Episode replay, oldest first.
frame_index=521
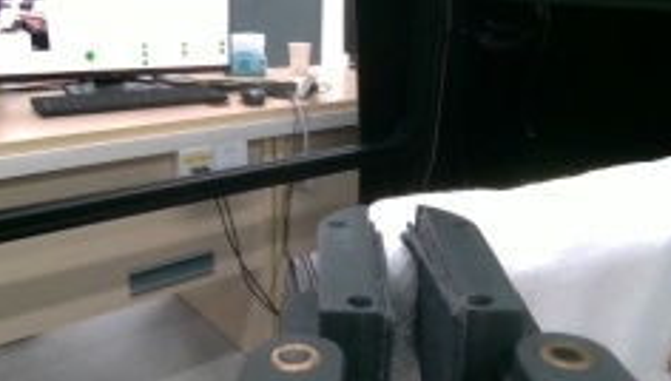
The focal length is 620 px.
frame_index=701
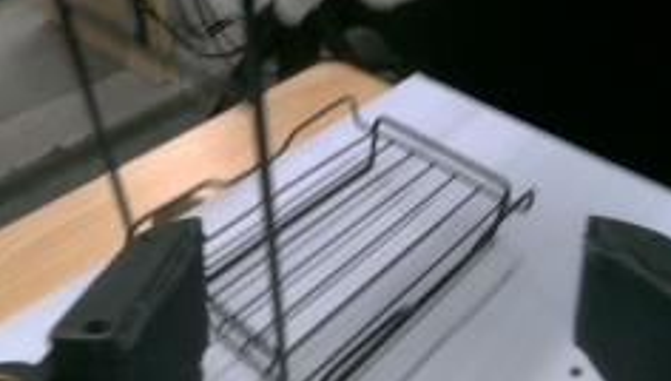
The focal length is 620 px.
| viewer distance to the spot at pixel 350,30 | 153cm |
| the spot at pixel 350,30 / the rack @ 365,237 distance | 119cm |
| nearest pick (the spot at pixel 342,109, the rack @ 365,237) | the rack @ 365,237 |
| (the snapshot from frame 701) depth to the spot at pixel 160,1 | 158cm |
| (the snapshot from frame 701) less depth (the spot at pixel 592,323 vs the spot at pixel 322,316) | the spot at pixel 592,323 |
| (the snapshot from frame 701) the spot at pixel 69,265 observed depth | 40cm |
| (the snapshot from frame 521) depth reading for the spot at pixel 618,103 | 118cm |
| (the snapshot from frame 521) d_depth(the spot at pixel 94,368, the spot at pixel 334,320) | 160cm |
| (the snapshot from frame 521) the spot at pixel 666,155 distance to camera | 112cm |
